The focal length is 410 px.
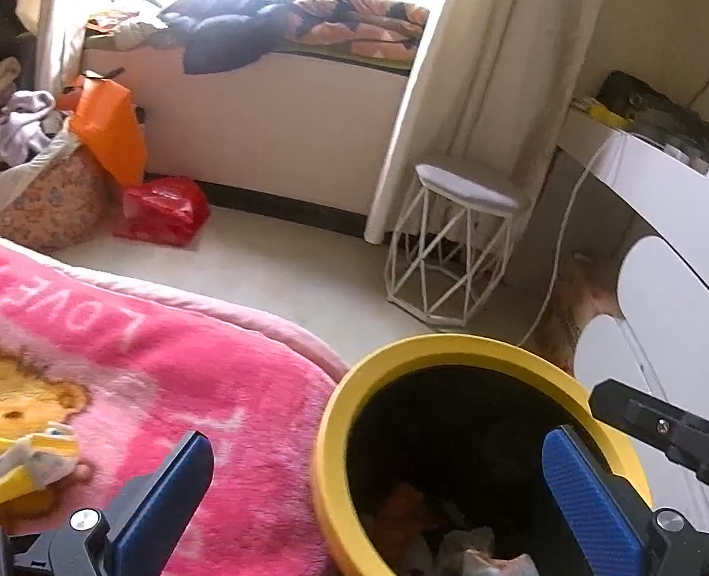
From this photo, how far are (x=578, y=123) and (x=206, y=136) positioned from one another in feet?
4.259

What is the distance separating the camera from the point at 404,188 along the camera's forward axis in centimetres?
120.7

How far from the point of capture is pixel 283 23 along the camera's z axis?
1.133m

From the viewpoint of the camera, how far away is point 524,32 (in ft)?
3.236

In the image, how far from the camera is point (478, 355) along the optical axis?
344mm

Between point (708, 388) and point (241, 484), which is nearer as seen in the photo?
point (241, 484)

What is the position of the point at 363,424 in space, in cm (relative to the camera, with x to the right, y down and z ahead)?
(0.6, 9.9, 28.5)

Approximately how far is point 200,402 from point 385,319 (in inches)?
37.59

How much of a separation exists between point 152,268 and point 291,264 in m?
0.468

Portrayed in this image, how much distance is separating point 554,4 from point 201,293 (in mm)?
1397

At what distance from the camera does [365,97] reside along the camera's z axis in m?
1.271

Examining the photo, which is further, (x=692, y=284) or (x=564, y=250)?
(x=564, y=250)

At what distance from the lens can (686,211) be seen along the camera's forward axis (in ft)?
1.691

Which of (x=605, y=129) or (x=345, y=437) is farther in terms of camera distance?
(x=605, y=129)

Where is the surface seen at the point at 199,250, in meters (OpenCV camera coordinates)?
(-0.530, -0.136, 1.320)

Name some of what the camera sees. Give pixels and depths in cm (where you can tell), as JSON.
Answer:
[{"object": "yellow-rimmed bin", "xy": [336, 503], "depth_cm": 20.1}, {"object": "crumpled yellow wrapper", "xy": [10, 467]}, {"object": "yellow bin", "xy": [477, 499], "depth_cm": 39.0}, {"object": "pink blanket", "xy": [215, 381], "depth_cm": 28.5}]

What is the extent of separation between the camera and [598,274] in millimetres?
1085

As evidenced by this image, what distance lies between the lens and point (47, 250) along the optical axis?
43.62 inches
